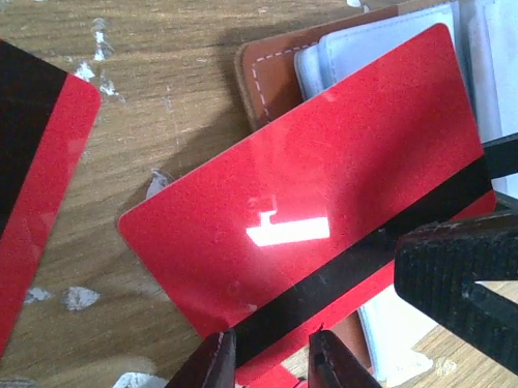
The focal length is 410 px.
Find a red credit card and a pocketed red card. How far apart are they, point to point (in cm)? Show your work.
Red credit card: pixel (15, 116), depth ≈ 6.9 cm
Pocketed red card: pixel (267, 243), depth ≈ 9.2 cm
Gap in the image plane ≈ 4.9 cm
Depth gap = 9.2 - 6.9 = 2.3 cm
Distance = √(gap in the image plane² + depth gap²) = √(4.9² + 2.3²) = 5.4 cm
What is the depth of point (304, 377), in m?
0.11
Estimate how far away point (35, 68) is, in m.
0.07
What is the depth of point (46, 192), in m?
0.07
